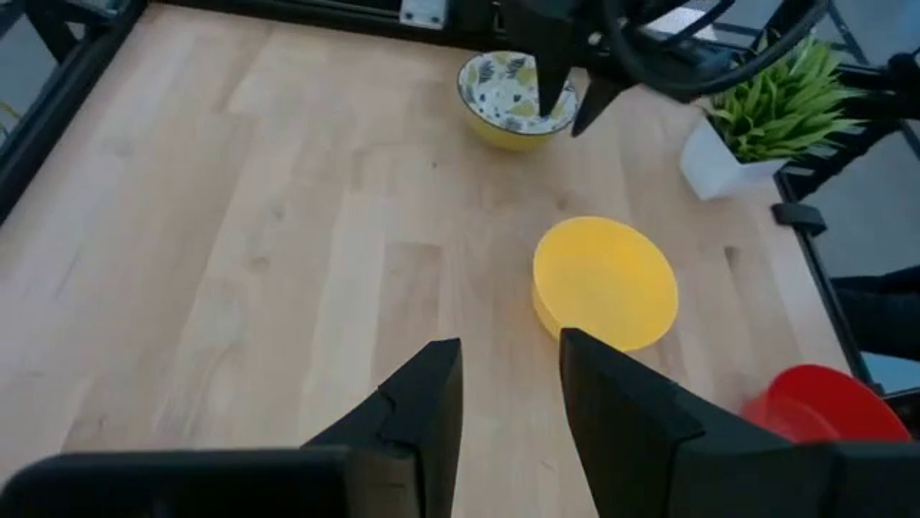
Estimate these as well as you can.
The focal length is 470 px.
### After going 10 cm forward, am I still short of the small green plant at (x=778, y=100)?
yes

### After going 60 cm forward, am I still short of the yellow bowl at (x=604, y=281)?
no

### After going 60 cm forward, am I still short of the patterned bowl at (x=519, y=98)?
no

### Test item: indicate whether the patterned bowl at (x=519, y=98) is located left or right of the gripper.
right

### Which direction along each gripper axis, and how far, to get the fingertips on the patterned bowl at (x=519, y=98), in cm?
right 4.9 cm, up 5.2 cm, forward 43.7 cm

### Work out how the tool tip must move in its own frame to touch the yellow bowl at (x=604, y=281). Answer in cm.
right 11.4 cm, down 10.1 cm, forward 28.8 cm

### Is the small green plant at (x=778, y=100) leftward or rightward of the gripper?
right

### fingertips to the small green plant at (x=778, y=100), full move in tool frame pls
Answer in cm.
right 25.7 cm, up 5.3 cm, forward 32.1 cm

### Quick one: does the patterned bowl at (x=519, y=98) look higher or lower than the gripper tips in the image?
higher

